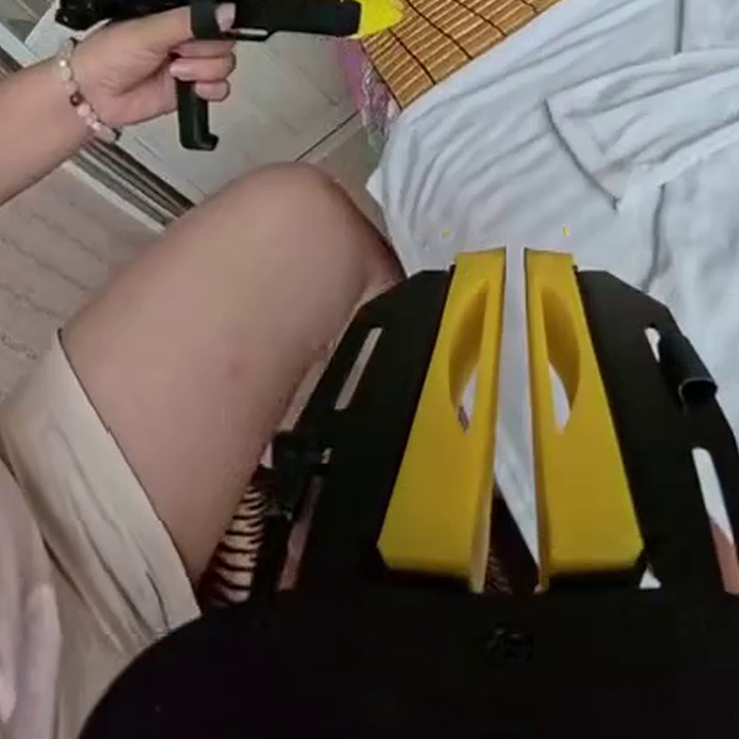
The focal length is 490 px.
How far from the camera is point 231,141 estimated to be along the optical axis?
148.2 centimetres

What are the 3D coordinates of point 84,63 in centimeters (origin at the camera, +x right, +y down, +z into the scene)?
(-18.5, -16.6, 24.5)

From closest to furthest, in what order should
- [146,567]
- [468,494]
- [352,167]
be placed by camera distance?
[468,494] → [146,567] → [352,167]

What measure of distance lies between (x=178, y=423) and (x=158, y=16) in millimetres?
265

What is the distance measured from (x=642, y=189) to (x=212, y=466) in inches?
14.05

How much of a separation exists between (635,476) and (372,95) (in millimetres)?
553

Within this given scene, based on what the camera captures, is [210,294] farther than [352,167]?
No

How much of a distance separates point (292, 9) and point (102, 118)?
147 mm

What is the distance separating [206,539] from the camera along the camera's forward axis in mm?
378

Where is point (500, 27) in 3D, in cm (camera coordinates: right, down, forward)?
(11.4, -33.1, 39.5)

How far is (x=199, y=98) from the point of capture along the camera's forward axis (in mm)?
280

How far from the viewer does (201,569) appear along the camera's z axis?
383 millimetres

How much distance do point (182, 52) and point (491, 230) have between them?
0.229 metres

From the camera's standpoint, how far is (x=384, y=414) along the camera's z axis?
0.271 ft

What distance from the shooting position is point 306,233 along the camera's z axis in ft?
1.412

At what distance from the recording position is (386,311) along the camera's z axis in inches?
3.91

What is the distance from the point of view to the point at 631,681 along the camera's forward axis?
43mm

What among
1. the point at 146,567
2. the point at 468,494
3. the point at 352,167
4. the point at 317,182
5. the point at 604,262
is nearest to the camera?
the point at 468,494

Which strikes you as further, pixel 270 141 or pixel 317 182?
pixel 270 141

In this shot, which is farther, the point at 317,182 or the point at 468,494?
the point at 317,182

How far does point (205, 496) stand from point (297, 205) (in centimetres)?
25.1

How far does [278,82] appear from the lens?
1337 millimetres

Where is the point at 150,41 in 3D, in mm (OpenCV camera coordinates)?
(-136, -170, 233)
